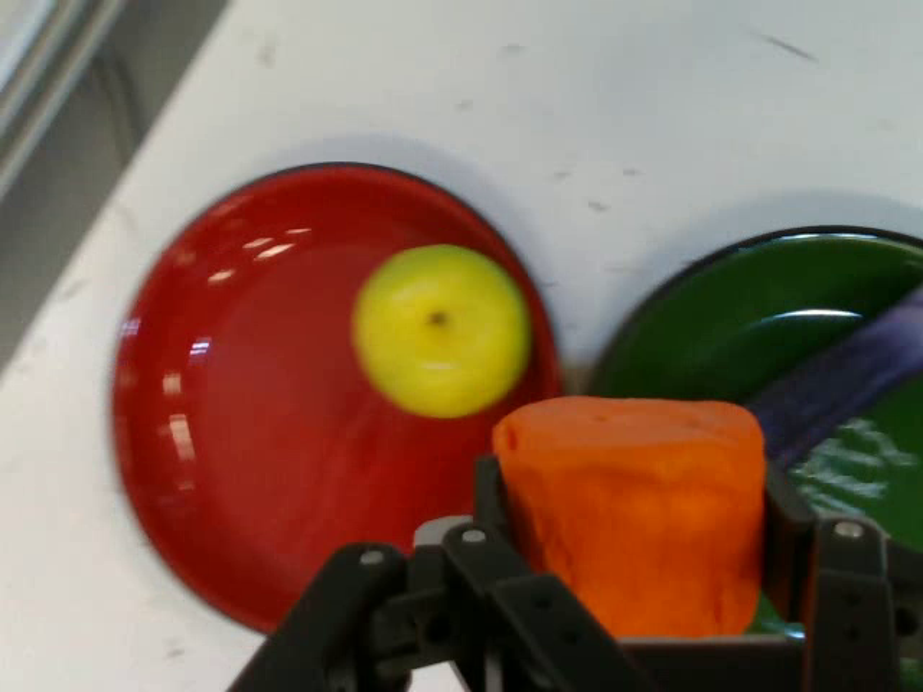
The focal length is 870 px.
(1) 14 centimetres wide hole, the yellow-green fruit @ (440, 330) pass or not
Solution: yes
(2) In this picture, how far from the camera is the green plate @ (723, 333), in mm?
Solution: 424 millimetres from the camera.
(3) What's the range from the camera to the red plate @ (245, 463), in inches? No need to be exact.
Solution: Around 19 inches.
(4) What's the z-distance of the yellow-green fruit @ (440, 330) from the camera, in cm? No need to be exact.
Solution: About 40 centimetres from the camera.
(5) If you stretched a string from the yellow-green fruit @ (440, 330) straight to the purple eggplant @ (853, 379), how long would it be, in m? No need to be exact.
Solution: Roughly 0.18 metres.
